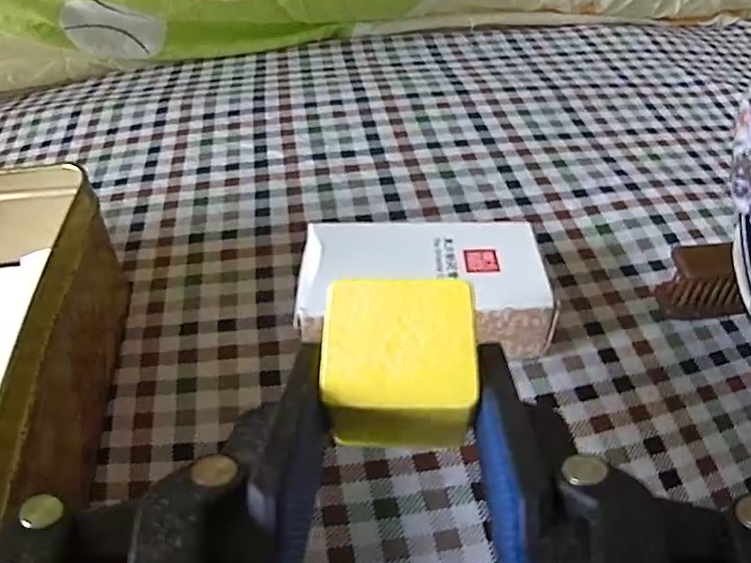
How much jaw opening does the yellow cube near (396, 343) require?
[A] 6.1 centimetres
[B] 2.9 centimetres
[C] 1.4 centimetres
[B] 2.9 centimetres
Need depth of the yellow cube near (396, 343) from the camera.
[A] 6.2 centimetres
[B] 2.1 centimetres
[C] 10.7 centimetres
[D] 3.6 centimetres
[C] 10.7 centimetres
